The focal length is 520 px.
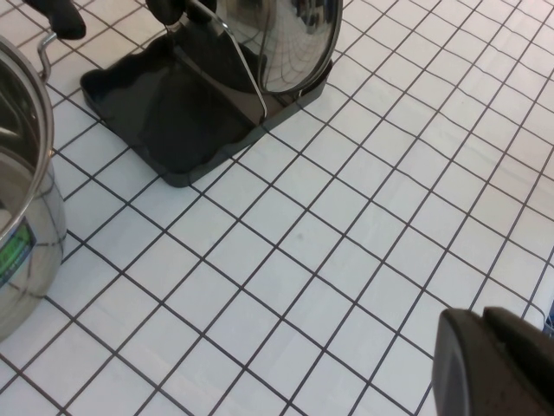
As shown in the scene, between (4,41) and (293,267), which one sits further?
(293,267)

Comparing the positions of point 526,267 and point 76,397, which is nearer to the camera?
point 76,397

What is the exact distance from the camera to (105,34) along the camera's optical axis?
541 millimetres

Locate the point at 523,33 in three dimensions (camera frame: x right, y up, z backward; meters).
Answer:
(0.307, 0.222, -0.654)

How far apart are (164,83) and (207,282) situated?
0.714 feet

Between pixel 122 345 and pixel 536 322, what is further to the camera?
pixel 536 322

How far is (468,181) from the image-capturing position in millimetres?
514

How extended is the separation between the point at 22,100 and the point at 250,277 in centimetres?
21.2

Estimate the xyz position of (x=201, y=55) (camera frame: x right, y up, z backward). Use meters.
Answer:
(-0.073, 0.147, -0.494)

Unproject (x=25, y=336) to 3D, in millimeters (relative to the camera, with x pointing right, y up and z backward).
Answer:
(-180, -90, -372)

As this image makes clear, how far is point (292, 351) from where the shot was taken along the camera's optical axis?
1.299 feet

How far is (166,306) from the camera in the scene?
399 mm

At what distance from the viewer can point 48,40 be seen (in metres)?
0.35

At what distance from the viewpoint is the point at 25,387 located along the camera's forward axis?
35.5cm

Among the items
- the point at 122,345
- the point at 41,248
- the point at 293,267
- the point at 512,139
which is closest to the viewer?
the point at 41,248

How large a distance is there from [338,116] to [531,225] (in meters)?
0.21

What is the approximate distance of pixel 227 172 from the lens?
475 millimetres

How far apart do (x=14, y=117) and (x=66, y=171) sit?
2.69 inches

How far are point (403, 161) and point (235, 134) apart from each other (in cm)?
16.7

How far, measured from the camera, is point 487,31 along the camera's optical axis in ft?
2.12

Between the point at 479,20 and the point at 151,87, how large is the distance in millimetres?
418

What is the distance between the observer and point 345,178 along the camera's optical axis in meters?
0.49

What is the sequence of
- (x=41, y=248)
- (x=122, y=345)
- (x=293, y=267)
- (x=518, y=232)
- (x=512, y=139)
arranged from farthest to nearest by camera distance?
1. (x=512, y=139)
2. (x=518, y=232)
3. (x=293, y=267)
4. (x=122, y=345)
5. (x=41, y=248)
